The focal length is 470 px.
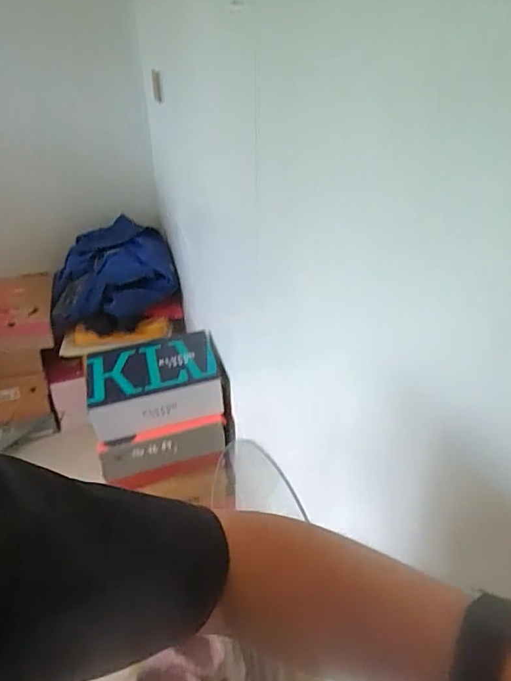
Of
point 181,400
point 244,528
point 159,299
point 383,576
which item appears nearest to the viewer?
point 383,576

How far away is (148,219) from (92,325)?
52.3 centimetres

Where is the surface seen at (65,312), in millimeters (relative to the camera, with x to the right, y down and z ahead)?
(-719, -113, 1790)

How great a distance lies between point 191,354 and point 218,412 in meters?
0.17

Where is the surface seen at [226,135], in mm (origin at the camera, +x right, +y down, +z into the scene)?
(-92, -656, 1440)

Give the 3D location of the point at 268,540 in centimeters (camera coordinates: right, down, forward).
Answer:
(0.9, 12.8, 31.6)

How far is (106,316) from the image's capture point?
1795mm

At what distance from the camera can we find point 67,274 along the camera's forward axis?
181.2 cm

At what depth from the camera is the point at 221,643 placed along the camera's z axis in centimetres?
125.5

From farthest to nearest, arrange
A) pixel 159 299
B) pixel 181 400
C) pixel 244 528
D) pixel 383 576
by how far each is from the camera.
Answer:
pixel 159 299 > pixel 181 400 > pixel 244 528 > pixel 383 576

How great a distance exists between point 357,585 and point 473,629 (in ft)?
0.23

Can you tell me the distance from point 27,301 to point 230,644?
1.42 m

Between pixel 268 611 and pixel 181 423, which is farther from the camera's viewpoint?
pixel 181 423

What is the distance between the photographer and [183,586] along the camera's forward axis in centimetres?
28.8

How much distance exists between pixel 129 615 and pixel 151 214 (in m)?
1.85

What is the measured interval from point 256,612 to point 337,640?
0.168 feet

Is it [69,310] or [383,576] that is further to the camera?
[69,310]

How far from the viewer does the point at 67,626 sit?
0.962ft

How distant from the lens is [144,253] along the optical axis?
1834mm

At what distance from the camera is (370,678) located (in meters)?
0.26

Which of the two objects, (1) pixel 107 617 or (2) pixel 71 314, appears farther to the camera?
(2) pixel 71 314

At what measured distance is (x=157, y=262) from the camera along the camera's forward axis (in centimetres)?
183.2

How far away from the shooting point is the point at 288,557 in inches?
12.05
